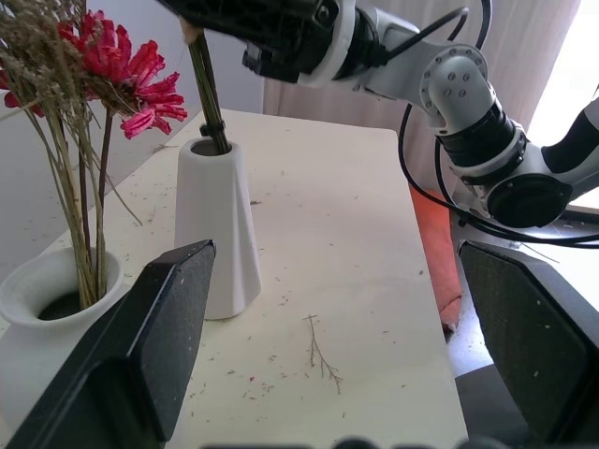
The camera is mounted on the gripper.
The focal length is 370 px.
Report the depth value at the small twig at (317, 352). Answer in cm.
30.1 cm.

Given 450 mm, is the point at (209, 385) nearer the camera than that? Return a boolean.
True

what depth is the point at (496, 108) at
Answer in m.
0.288 m.

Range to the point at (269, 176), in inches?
21.1 in.

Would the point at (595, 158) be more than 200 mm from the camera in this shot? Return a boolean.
True

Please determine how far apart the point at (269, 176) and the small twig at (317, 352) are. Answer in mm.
299 mm.

